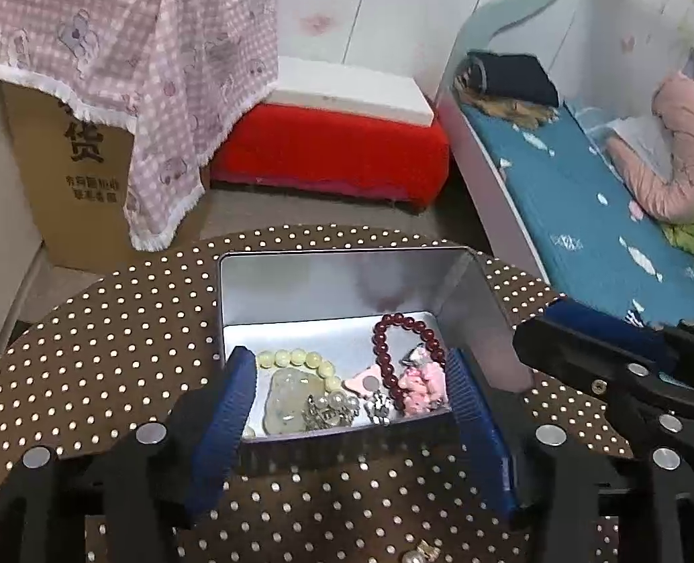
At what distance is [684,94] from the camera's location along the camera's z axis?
0.965 meters

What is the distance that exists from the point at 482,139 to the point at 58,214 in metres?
1.227

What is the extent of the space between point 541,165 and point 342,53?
0.801 m

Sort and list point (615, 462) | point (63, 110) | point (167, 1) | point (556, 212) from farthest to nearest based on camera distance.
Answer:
point (556, 212), point (63, 110), point (167, 1), point (615, 462)

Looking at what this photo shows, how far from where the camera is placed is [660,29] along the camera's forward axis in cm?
115.7

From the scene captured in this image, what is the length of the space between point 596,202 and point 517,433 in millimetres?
1230

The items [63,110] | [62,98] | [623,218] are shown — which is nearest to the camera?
[62,98]

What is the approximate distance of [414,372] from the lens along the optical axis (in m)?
0.251

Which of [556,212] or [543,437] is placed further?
[556,212]

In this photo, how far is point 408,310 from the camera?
27.7 cm

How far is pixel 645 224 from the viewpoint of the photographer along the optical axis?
1069 millimetres

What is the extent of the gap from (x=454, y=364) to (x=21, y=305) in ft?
4.016

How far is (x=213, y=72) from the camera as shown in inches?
32.36

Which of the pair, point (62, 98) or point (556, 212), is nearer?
point (62, 98)

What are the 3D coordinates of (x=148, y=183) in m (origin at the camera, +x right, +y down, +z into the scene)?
(-0.347, -0.166, 0.651)

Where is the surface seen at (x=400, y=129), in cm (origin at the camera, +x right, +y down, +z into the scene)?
(16.5, -46.9, 121.4)

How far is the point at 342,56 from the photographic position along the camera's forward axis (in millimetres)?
1345

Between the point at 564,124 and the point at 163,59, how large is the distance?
1442 millimetres

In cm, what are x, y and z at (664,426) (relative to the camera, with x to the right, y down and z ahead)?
(7.7, 3.8, 7.6)

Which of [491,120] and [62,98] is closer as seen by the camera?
[62,98]

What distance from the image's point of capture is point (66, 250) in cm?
98.1

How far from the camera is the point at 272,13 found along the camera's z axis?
1064mm

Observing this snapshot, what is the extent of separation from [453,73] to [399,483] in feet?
4.863
